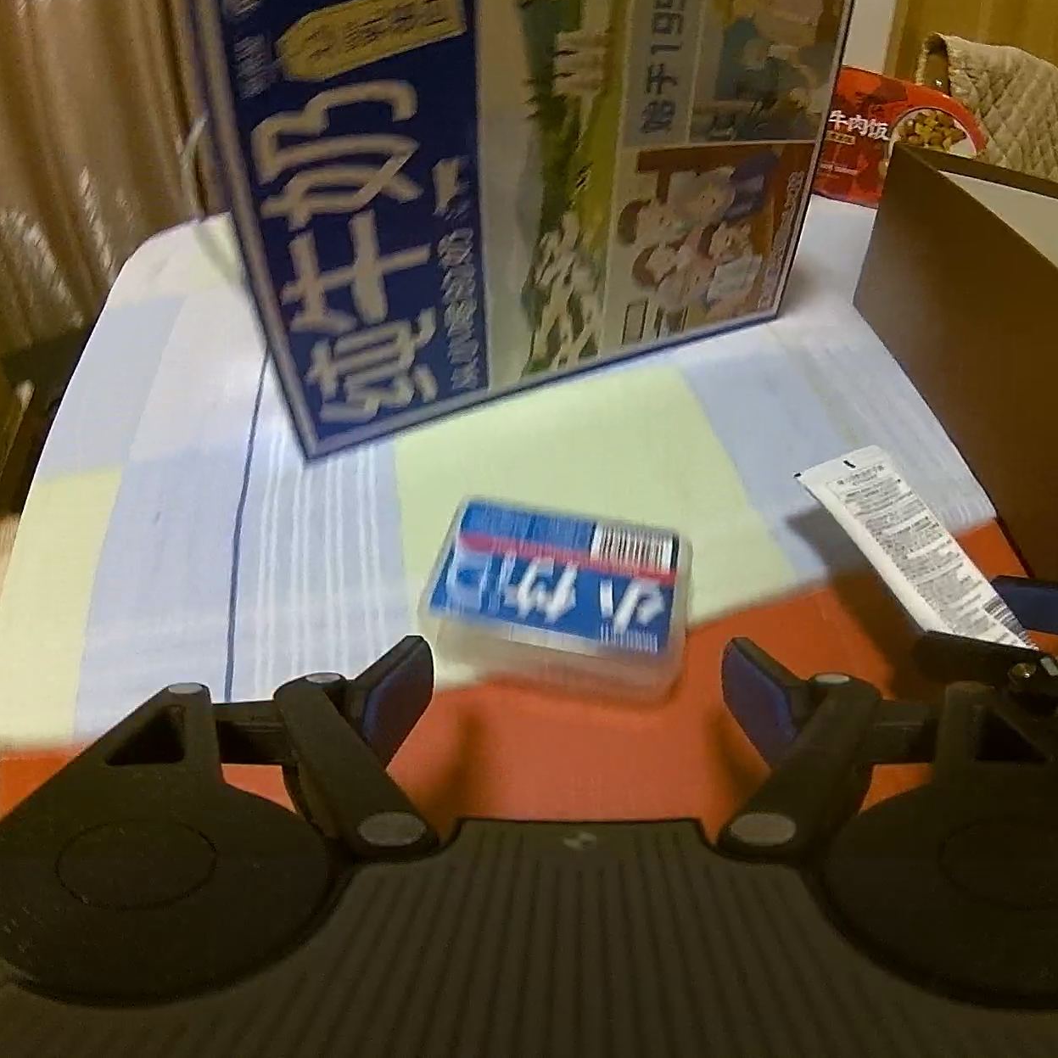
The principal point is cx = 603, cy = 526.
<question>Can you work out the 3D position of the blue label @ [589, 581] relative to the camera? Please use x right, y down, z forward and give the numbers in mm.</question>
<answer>(3, 27, 199)</answer>
